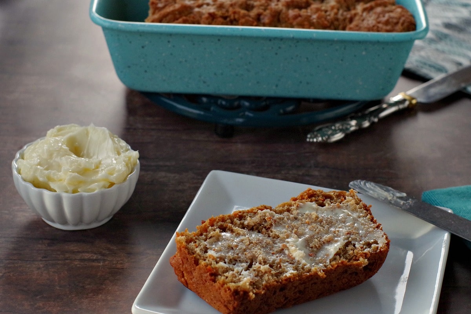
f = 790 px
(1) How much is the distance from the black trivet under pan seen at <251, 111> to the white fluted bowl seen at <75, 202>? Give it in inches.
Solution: 6.7 in
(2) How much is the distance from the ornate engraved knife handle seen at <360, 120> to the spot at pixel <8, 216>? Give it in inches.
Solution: 10.1 in
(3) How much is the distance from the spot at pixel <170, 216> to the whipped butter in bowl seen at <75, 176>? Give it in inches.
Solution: 2.8 in
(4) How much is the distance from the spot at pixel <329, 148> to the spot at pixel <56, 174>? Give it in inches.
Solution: 8.0 in
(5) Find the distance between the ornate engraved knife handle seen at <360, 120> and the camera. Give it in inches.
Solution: 22.7 in
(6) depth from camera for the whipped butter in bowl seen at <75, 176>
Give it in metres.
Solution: 0.446 m
